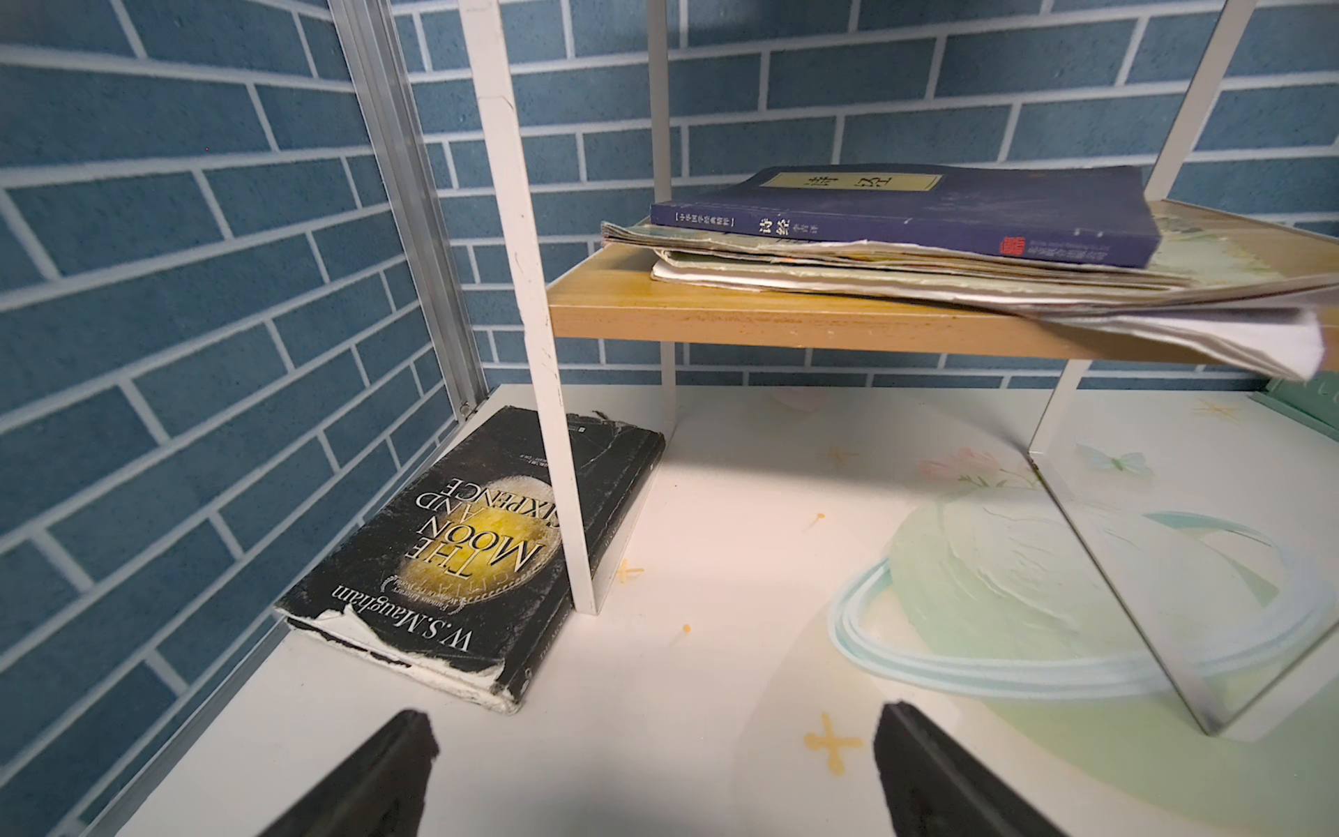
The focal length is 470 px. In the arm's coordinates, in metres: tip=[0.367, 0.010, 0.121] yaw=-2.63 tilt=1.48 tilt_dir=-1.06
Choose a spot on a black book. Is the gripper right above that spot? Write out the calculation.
Black book: at (471, 549)
Where the gripper would land: below the picture
Error right in the picture ≈ -0.113 m
Error up in the picture ≈ 0.154 m
Picture right, in the arm's axes = (cos(yaw), sin(yaw)) = (cos(-2.63), sin(-2.63)) = (-0.872, -0.490)
Picture up, in the arm's axes = (-sin(yaw), cos(yaw)) = (0.490, -0.872)
Move = error right × picture right + error up × picture up = -0.113 × (-0.872, -0.490) + 0.154 × (0.490, -0.872) = (0.174, -0.079) m
Goal = tip + move = (0.367, 0.010) + (0.174, -0.079) = (0.541, -0.069) m
Distance to move = √(0.174² + (-0.079)²) = 0.191 m
Lined up (within 0.02 m)? 0.191 ≥ 0.02, so no
